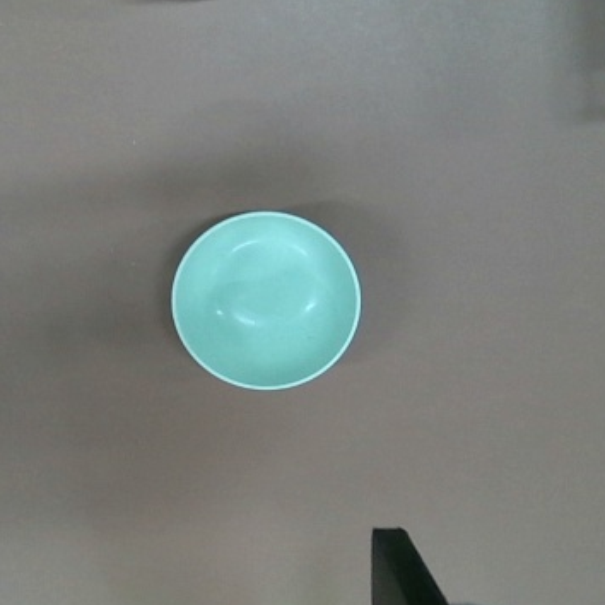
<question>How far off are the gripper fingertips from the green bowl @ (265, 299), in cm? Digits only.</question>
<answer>36</answer>
